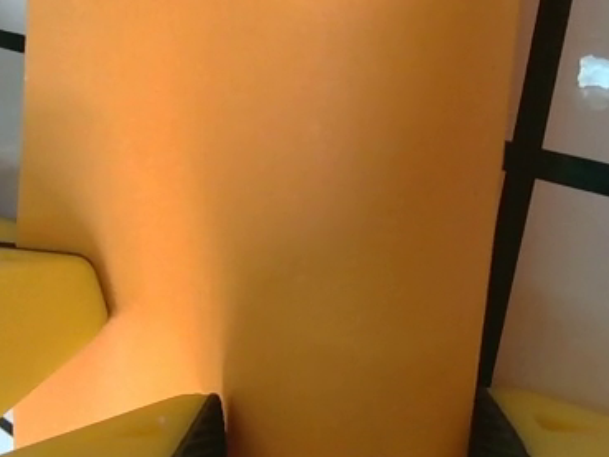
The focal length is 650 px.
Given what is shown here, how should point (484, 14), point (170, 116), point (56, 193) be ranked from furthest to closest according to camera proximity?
point (56, 193), point (170, 116), point (484, 14)

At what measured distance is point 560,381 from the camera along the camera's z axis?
8.8 centimetres

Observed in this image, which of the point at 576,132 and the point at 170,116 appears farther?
the point at 170,116

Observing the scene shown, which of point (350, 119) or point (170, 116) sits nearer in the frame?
point (350, 119)

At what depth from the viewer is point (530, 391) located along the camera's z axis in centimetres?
9.1

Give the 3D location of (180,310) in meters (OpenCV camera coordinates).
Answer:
(-0.022, 0.015, 0.119)

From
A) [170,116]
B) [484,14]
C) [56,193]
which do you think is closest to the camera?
[484,14]

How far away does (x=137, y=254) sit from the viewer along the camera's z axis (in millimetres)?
123

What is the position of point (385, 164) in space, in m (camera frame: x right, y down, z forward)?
(0.011, -0.009, 0.087)

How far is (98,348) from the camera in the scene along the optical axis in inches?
5.29

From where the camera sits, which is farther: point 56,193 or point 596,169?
point 56,193

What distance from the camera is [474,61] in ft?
0.264

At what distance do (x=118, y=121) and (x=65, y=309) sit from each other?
0.119 ft

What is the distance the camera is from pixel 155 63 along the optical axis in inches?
4.29

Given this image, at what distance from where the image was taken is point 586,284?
8.3cm

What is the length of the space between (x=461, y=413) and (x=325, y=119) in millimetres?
47

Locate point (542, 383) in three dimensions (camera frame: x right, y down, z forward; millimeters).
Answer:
(33, 21, 90)

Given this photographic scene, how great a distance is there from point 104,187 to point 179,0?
0.130 feet

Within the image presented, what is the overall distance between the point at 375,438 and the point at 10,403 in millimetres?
64

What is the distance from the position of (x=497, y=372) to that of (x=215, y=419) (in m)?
0.041

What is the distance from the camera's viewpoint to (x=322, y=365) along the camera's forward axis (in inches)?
3.88

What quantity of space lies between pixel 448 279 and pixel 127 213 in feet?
0.206

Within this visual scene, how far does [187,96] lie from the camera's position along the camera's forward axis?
0.348ft
